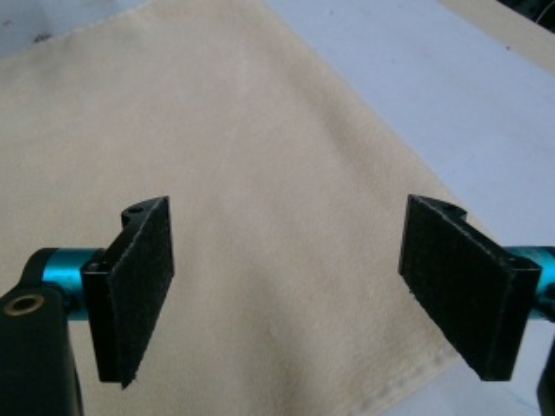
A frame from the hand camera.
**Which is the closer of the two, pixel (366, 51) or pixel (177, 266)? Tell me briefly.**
Of the two, pixel (366, 51) and pixel (177, 266), the one nearest the camera is pixel (177, 266).

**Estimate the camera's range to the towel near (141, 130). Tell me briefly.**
Looking through the camera, the towel near (141, 130) is about 263 mm away.

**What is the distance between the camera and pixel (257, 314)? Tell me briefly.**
The z-distance from the camera to pixel (257, 314) is 195 mm.

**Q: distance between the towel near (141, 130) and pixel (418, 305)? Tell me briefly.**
The 3D distance between the towel near (141, 130) and pixel (418, 305) comes to 210 mm.

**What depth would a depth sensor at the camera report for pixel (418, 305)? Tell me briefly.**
Pixel (418, 305) appears at a camera distance of 200 mm.

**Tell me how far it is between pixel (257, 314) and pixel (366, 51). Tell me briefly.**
The distance separating pixel (257, 314) and pixel (366, 51) is roughly 234 mm.

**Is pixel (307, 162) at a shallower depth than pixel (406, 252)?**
No

